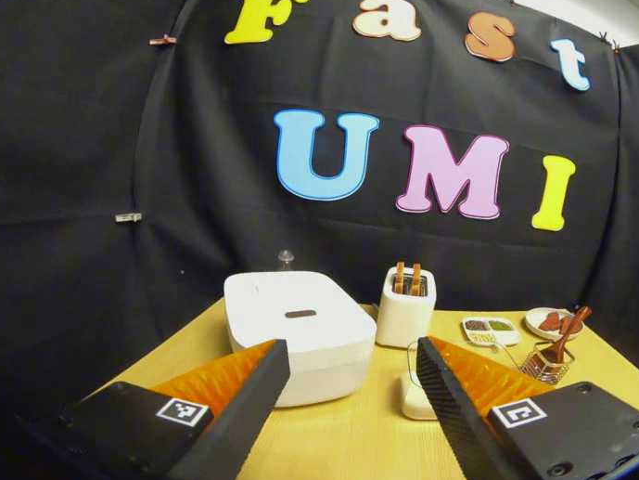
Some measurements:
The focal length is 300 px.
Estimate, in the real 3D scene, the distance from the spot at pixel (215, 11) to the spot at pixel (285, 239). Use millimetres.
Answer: roughly 1018 millimetres
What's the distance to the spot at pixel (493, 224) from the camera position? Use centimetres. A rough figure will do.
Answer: roughly 82 centimetres
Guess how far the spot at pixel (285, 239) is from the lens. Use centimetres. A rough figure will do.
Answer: roughly 94 centimetres
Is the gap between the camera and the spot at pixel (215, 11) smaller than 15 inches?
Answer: nope
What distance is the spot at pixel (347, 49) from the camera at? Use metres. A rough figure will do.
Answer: roughly 0.76 metres
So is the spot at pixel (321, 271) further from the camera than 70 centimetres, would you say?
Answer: yep
